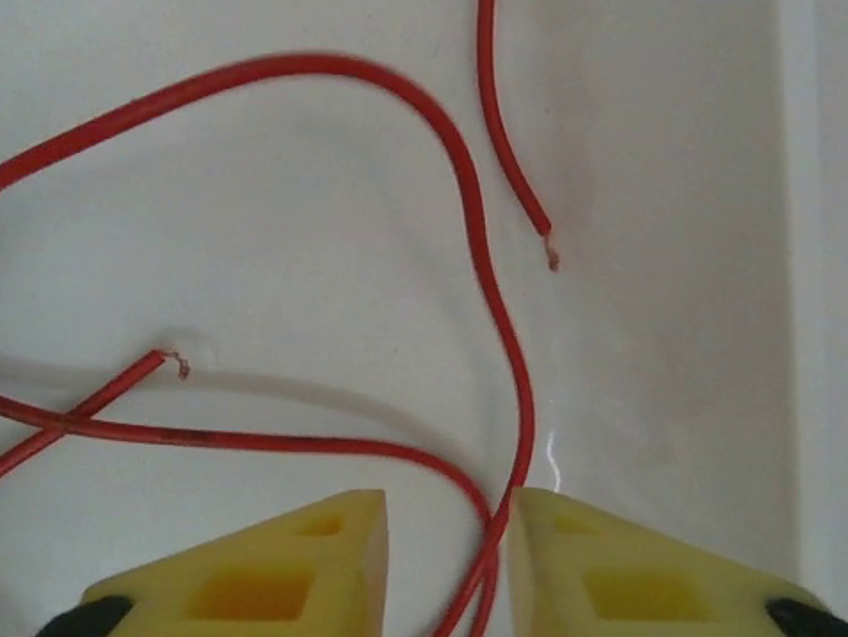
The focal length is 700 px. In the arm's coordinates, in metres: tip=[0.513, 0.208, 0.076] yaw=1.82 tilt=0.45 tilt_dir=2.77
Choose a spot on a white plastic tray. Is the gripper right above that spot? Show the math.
White plastic tray: at (271, 233)
Spot straight below the gripper: (382, 414)
Offset right in the picture ≈ -0.021 m
Offset up in the picture ≈ 0.037 m
Picture right, in the arm's axes = (cos(yaw), sin(yaw)) = (cos(1.82), sin(1.82)) = (-0.247, 0.969)
Picture up, in the arm's axes = (-sin(yaw), cos(yaw)) = (-0.969, -0.247)
Move = offset right · picture right + offset up · picture up = -0.021 · (-0.247, 0.969) + 0.037 · (-0.969, -0.247) = (-0.031, -0.029) m
New position = tip + move = (0.513, 0.208) + (-0.031, -0.029) = (0.482, 0.179) m
Distance to move = √((-0.031)² + (-0.029)²) = 0.042 m
Lined up (within 0.02 m)? 0.042 ≥ 0.02, so no
